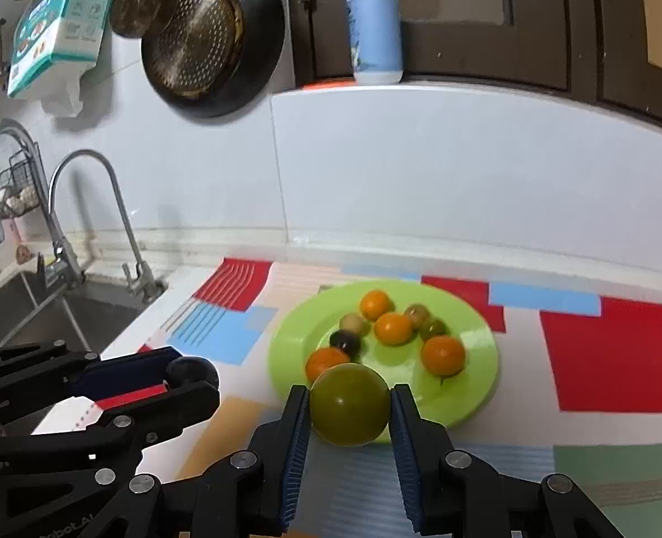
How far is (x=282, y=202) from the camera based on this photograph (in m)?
0.45

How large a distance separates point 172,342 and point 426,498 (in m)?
0.36

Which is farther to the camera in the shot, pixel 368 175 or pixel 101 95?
pixel 101 95

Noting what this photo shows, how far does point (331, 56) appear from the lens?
1.294ft

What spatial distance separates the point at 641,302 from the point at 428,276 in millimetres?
306

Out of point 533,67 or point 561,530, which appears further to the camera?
point 533,67

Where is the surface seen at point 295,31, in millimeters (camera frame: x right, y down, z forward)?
(-52, -325, 386)

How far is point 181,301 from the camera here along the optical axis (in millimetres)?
452

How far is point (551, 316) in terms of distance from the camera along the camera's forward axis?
34.2 centimetres

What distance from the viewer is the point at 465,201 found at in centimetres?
37.3

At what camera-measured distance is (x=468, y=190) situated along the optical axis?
36.5 centimetres

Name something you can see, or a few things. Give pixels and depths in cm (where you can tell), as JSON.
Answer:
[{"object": "soap bottle", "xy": [376, 23], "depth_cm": 30.7}, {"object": "wall", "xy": [214, 164], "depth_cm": 45.5}, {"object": "lime green plate", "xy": [478, 348], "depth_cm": 29.6}, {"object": "sink", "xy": [47, 314]}, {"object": "round green fruit", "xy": [350, 407], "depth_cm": 9.9}, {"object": "colourful patterned mat", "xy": [612, 364], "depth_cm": 26.4}]

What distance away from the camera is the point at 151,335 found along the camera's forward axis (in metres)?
0.36

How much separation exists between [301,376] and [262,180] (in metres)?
0.27

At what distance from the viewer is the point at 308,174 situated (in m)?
0.42

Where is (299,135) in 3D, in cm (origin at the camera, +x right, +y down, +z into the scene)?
(-3.9, -16.3, 39.7)

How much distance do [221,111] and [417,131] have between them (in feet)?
0.80
